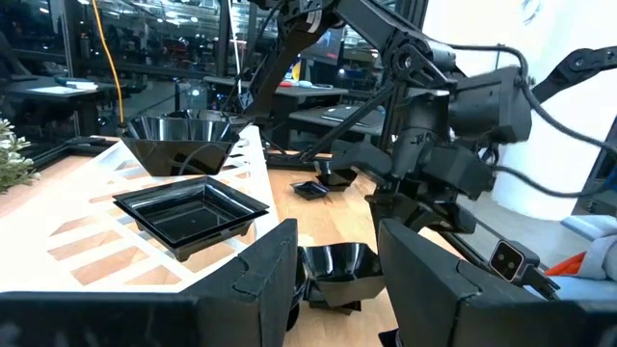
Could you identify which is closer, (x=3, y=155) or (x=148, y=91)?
(x=3, y=155)

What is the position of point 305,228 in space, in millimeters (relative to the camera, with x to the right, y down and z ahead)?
(-10, 84, 504)

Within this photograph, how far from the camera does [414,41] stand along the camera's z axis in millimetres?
357

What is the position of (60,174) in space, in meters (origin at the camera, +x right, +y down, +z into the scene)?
(-0.449, -0.004, 0.552)

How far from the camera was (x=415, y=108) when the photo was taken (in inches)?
14.18

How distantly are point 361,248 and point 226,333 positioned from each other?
0.316 m

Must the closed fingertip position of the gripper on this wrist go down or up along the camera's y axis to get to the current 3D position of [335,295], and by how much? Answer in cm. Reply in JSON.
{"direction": "down", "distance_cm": 9.5}

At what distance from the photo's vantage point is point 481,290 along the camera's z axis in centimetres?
6.0

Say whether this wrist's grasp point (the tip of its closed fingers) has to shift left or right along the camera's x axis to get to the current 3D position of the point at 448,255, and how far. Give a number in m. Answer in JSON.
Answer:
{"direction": "right", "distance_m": 0.024}

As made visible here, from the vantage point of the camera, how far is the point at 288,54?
1.881 feet

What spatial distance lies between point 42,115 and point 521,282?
2.664m

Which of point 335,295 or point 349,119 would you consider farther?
point 349,119

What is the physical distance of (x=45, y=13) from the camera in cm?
301.5

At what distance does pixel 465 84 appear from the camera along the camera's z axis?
1.073 ft

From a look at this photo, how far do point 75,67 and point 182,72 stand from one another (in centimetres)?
102.2

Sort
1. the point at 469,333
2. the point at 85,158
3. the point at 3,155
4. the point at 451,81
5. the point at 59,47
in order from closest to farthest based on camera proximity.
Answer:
the point at 469,333 < the point at 3,155 < the point at 451,81 < the point at 85,158 < the point at 59,47

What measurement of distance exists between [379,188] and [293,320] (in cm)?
16.2

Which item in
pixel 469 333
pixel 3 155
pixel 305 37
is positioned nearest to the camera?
pixel 469 333

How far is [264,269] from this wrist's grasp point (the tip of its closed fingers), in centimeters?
4.7

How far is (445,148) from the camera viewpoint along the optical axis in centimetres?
31.6

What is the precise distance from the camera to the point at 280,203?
1.925ft

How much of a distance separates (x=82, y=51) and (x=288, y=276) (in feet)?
13.682

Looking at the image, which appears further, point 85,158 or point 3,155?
point 85,158

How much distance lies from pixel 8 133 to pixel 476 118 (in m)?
0.474

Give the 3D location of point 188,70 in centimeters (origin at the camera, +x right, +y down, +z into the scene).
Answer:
(-139.7, -120.8, 353.5)

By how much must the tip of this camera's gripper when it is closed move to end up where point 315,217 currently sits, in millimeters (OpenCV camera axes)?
(-2, 52, 439)

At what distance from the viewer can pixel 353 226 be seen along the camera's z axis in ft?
1.776
